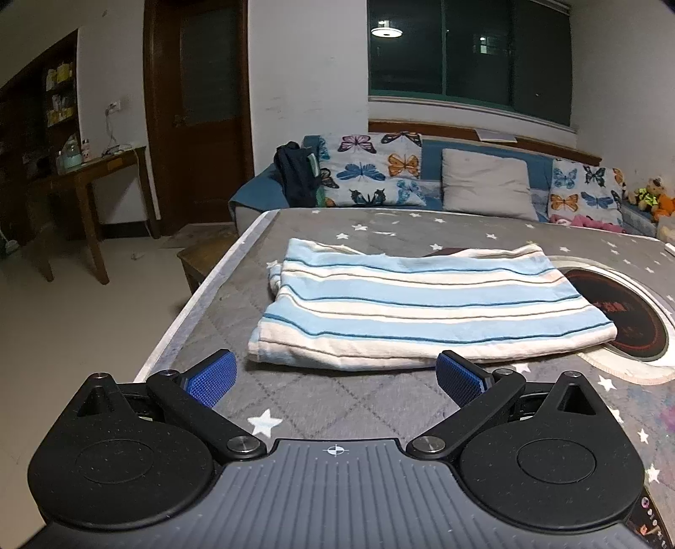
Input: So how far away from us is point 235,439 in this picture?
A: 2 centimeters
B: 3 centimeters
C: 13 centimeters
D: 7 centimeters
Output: D
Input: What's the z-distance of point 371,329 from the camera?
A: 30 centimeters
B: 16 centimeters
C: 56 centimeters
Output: A
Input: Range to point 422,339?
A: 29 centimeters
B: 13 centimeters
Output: A
